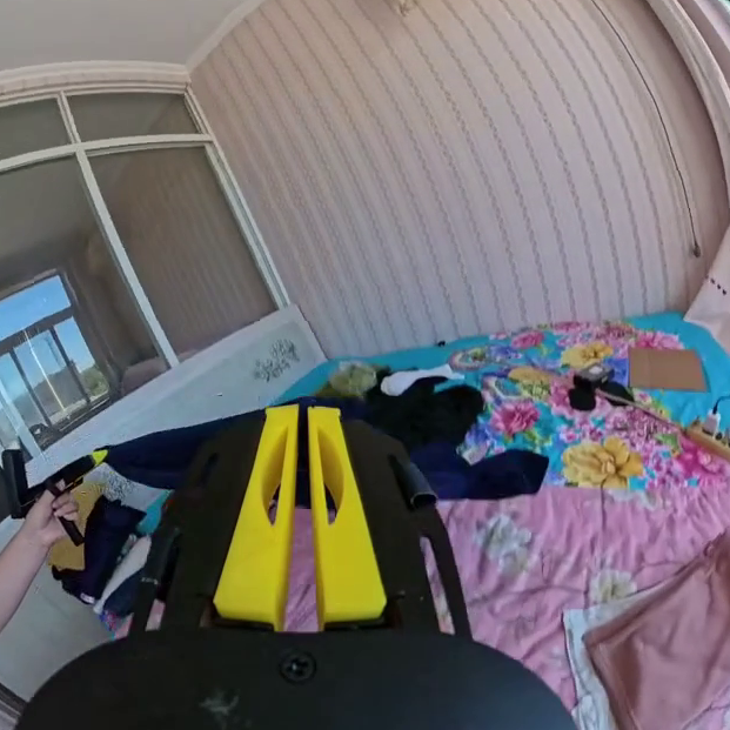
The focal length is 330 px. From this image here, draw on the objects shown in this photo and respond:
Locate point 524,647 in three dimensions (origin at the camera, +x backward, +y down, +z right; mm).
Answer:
(-367, 412, 277)

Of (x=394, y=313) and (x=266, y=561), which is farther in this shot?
(x=394, y=313)

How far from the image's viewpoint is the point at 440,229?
1.526 m

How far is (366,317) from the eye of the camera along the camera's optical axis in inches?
74.61

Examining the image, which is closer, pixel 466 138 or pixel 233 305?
pixel 466 138

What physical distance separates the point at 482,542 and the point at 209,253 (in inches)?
72.34

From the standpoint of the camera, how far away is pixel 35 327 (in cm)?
87.4

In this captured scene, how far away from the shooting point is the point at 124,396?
3.793ft

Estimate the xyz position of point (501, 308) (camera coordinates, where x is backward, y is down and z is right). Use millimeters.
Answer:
(-1573, -281, 670)

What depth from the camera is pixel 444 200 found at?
4.769ft

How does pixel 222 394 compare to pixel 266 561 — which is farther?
pixel 222 394

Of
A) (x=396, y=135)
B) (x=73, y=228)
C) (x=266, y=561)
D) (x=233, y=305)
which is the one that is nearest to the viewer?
(x=266, y=561)

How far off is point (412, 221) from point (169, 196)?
127.7 cm

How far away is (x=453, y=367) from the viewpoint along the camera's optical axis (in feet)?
4.668

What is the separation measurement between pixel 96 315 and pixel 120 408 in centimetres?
43.6

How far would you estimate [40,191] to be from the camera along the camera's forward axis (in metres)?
0.856

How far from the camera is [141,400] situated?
1.139m

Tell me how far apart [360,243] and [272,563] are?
178.2 cm

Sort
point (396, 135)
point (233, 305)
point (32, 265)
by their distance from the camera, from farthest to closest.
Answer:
point (233, 305) > point (396, 135) > point (32, 265)

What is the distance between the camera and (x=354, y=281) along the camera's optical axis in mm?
1819

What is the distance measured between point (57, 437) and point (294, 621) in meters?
1.136

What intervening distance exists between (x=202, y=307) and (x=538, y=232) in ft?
5.506

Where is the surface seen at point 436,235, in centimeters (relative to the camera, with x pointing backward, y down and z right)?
(-154.5, -61.8, 35.8)
